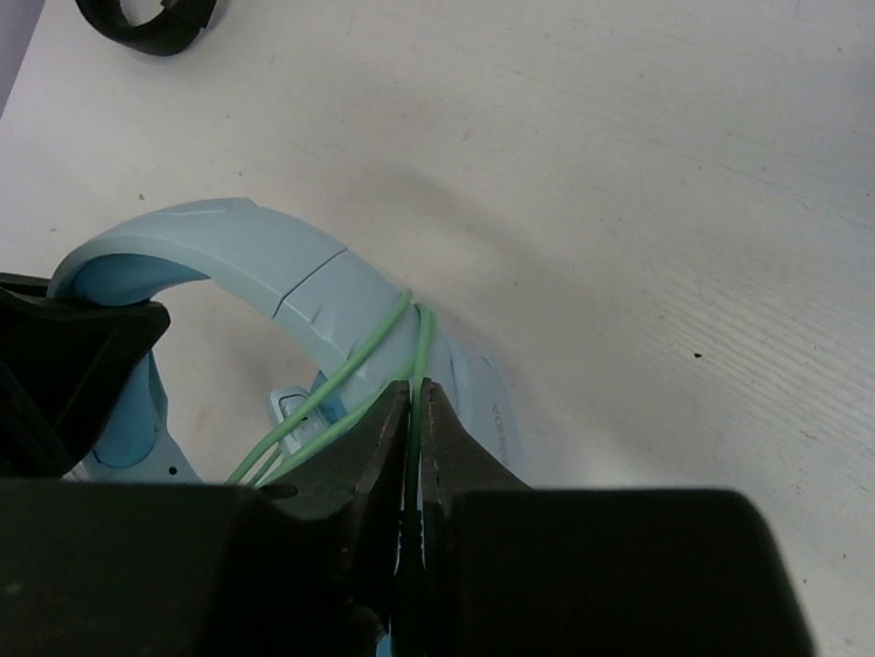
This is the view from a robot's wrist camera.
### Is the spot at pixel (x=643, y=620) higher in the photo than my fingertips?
No.

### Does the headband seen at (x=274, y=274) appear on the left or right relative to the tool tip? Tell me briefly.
Looks like left.

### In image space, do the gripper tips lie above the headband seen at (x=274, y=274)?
No.

